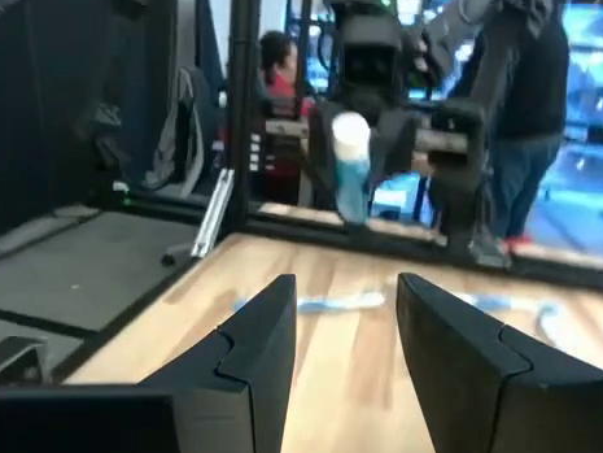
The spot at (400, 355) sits 0.436 m from the camera.
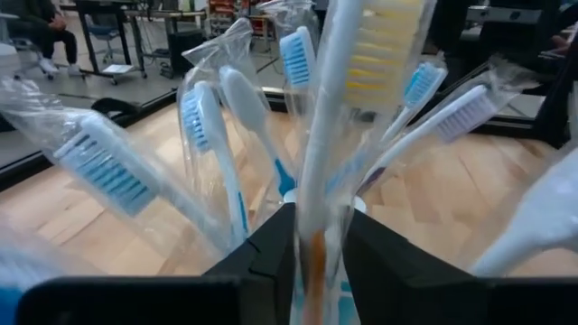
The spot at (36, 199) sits 0.311 m from the camera.
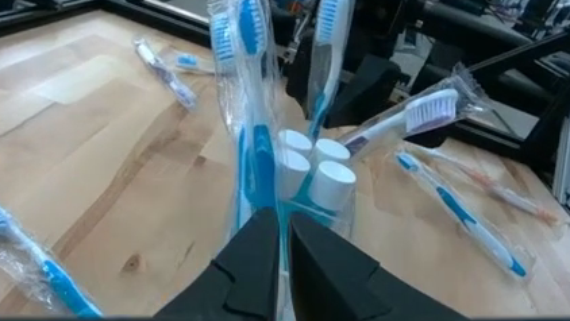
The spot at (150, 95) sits 0.474 m from the camera.
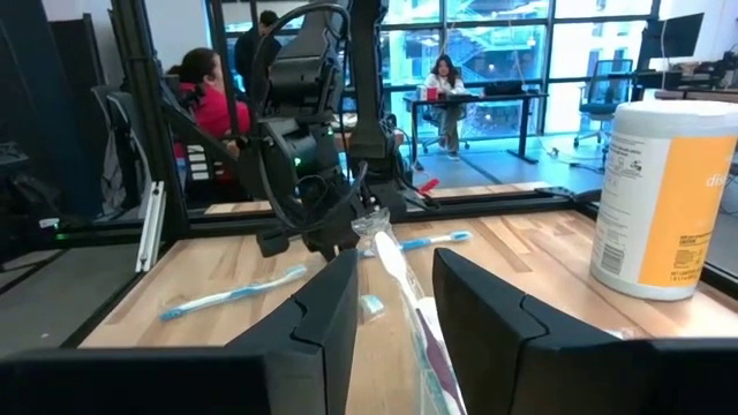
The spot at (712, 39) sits 3.180 m from the camera.
